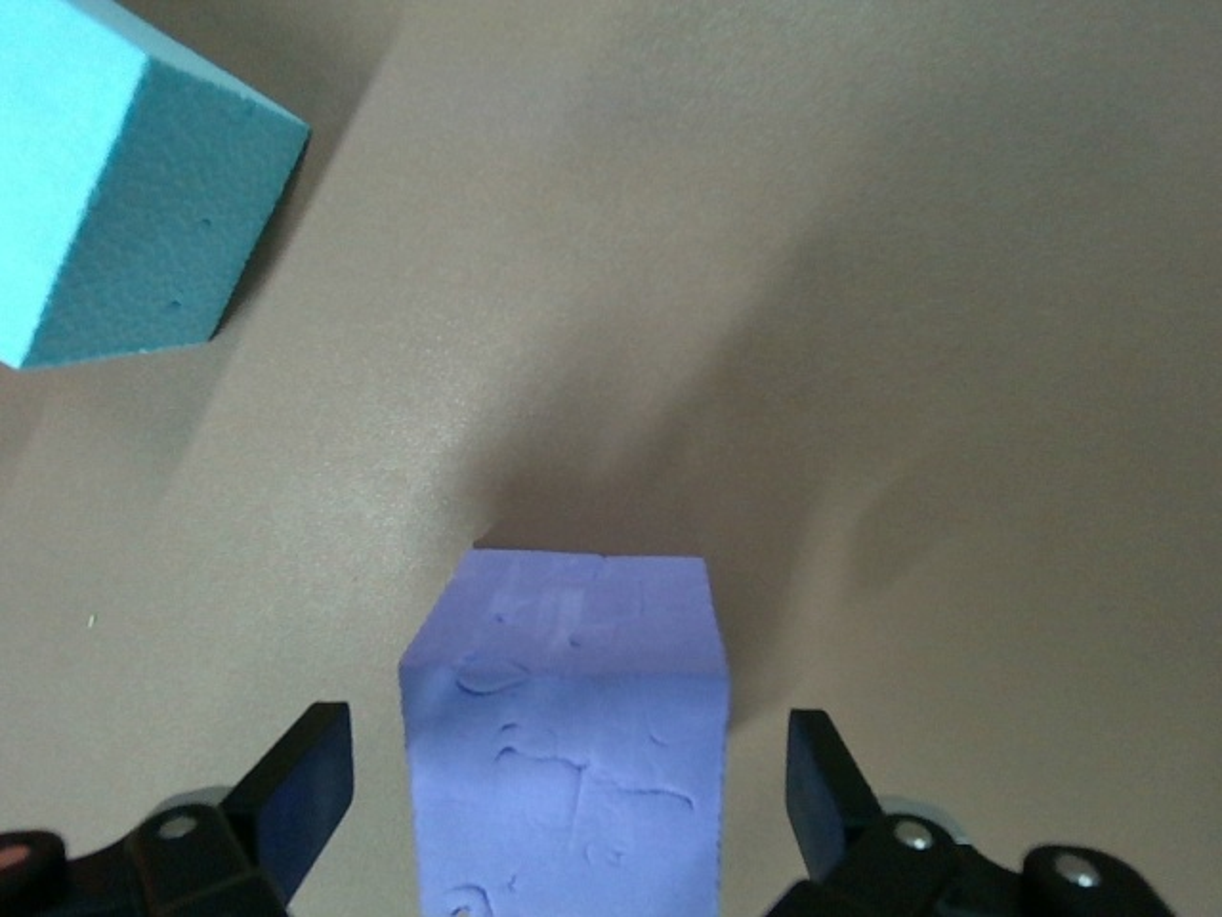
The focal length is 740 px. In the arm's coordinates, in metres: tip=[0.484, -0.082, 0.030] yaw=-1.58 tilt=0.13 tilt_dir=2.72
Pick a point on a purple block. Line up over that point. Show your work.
Purple block: at (568, 755)
Where the gripper would land: (570, 746)
Offset right in the picture ≈ 0.002 m
Offset up in the picture ≈ 0.011 m
Picture right, in the arm's axes = (cos(yaw), sin(yaw)) = (cos(-1.58), sin(-1.58)) = (-0.009, -1.000)
Picture up, in the arm's axes = (-sin(yaw), cos(yaw)) = (1.000, -0.009)
Move = offset right · picture right + offset up · picture up = 0.002 · (-0.009, -1.000) + 0.011 · (1.000, -0.009) = (0.011, -0.002) m
Target = tip + move = (0.484, -0.082) + (0.011, -0.002) = (0.495, -0.084) m
Distance to move = √(0.011² + (-0.002)²) = 0.011 m
Lined up already (within 0.02 m)? 0.011 < 0.02, so yes
